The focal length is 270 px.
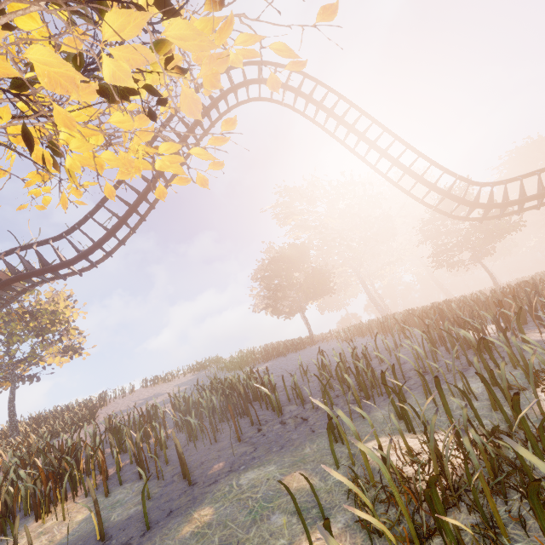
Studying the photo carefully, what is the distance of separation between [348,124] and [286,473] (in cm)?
1844

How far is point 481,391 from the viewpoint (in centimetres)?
516

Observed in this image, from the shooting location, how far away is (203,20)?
11.1 ft

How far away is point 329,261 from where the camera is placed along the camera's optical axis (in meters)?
48.3

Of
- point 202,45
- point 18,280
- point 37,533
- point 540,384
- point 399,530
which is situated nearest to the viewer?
point 399,530

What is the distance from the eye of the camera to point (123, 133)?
410 cm

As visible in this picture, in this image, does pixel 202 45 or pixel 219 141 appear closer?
pixel 202 45

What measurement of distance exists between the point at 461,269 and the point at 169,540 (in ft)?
201

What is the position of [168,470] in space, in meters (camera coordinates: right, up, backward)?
(-2.48, -4.71, -6.48)

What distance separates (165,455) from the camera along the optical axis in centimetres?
695

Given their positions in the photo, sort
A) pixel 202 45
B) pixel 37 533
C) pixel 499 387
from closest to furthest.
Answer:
pixel 202 45 → pixel 499 387 → pixel 37 533

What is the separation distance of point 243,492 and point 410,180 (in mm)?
61618

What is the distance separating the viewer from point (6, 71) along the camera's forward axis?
2773 millimetres

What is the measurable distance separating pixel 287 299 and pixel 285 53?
3098 centimetres

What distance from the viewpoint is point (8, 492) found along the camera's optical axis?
718 centimetres

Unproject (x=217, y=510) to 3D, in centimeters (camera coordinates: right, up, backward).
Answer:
(-85, -368, -422)

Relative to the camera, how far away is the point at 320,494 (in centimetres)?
379

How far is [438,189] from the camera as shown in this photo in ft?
51.7

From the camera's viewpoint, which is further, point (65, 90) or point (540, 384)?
point (540, 384)

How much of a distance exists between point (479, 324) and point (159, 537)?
898 centimetres

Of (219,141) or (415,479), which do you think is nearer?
(415,479)

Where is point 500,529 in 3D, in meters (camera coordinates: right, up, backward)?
(2.00, -2.26, -2.40)

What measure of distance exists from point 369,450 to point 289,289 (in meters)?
27.2
